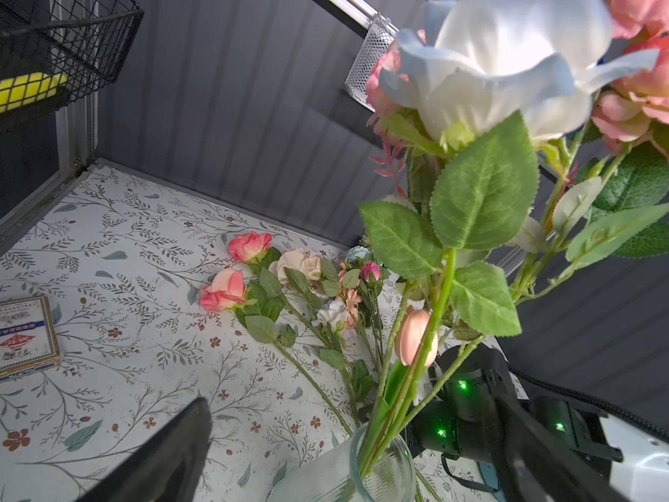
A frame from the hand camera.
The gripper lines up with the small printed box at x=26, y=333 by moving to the left.
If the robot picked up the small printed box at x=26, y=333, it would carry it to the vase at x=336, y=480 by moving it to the right in the frame.
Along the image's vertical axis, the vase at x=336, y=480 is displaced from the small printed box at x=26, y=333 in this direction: down.
